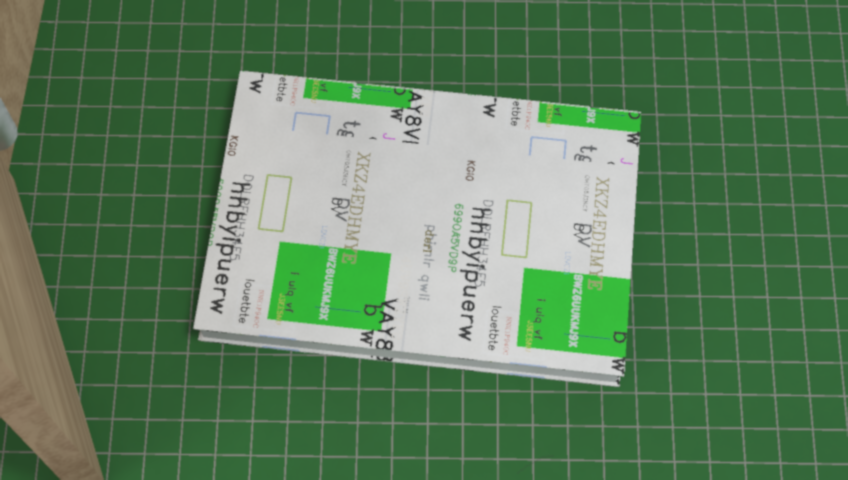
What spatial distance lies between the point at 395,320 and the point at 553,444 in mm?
89

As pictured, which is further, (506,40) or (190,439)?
(506,40)

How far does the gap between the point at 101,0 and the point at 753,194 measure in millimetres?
334

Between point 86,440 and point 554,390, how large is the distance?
20.6cm

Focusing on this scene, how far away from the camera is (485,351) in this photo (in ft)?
2.153

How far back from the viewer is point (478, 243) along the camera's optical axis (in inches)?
26.61

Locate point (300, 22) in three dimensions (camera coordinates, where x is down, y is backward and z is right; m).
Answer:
(-0.108, -0.739, -0.061)

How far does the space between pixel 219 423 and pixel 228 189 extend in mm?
108

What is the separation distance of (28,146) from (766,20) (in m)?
0.366

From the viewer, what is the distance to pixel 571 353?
65.6 centimetres

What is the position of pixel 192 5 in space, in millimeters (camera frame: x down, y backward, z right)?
(-117, -742, -115)

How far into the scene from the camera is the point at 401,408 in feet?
2.178

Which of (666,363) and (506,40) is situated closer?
(666,363)

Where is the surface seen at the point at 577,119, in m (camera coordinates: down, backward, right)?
(-0.057, -0.700, 0.072)

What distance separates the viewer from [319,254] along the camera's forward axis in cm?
67.3

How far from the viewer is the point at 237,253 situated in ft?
2.209

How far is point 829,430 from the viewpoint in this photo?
661 millimetres

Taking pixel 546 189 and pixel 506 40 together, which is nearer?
pixel 546 189

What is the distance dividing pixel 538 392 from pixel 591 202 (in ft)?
0.298

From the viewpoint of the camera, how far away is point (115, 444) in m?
0.657

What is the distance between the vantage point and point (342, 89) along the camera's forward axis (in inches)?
27.77
